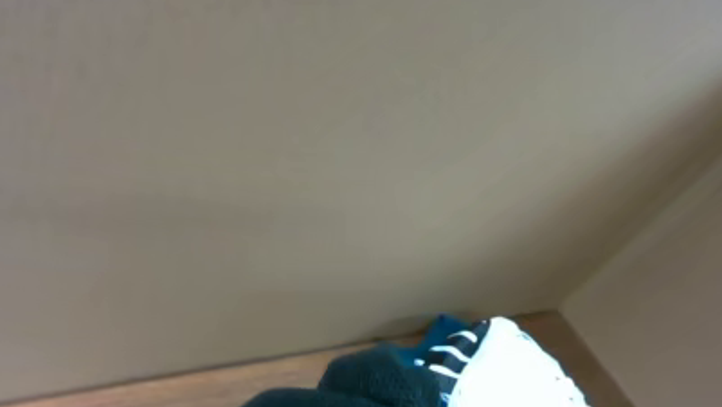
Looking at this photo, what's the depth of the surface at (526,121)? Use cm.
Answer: approximately 55.8 cm
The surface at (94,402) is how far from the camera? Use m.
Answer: approximately 0.613 m
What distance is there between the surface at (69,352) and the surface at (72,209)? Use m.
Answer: approximately 0.192 m
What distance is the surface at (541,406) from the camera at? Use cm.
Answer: approximately 65.8 cm
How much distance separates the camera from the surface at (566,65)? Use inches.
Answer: approximately 20.4 in
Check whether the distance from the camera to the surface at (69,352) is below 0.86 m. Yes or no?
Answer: yes
